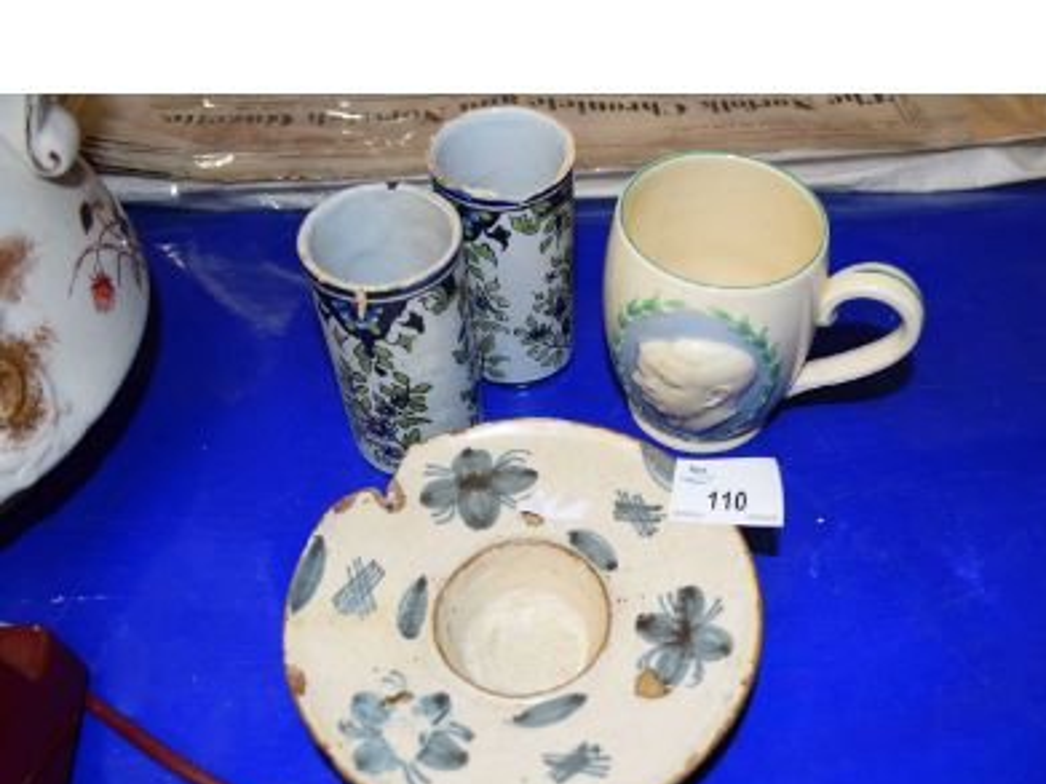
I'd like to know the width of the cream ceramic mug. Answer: roughly 0.098 meters
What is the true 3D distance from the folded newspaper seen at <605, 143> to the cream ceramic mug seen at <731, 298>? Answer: roughly 0.193 meters
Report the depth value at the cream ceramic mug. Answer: roughly 0.524 meters
